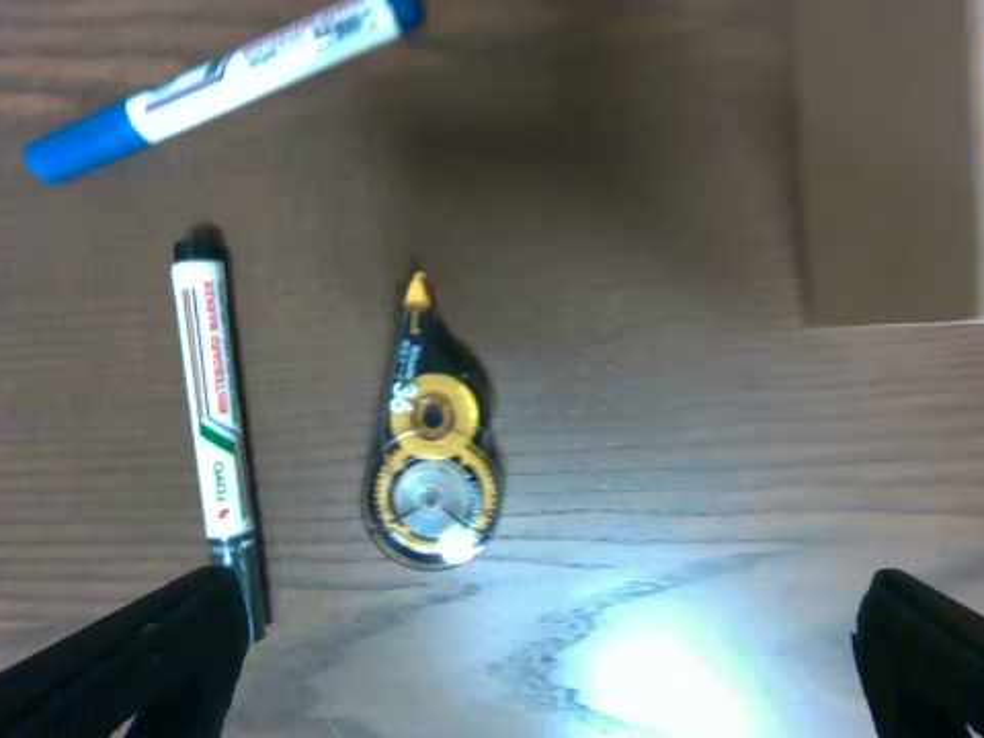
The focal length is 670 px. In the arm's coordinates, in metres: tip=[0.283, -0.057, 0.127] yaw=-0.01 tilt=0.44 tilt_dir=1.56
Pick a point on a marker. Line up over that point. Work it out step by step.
Marker: pixel (220, 83)
Spot straight below the gripper: (542, 461)
Gap right in the image ≈ -0.108 m
Gap up in the image ≈ 0.126 m
Image right, in the arm's axes = (cos(yaw), sin(yaw)) = (cos(-0.01), sin(-0.01)) = (1.000, -0.010)
Image up, in the arm's axes = (-sin(yaw), cos(yaw)) = (0.010, 1.000)
Move = gap right · image right + gap up · image up = -0.108 · (1.000, -0.010) + 0.126 · (0.010, 1.000) = (-0.107, 0.127) m
New position = tip + move = (0.283, -0.057) + (-0.107, 0.127) = (0.176, 0.070) m
Distance to move = √((-0.107)² + 0.127²) = 0.166 m
Lined up already (within 0.02 m)? 0.166 ≥ 0.02, so no
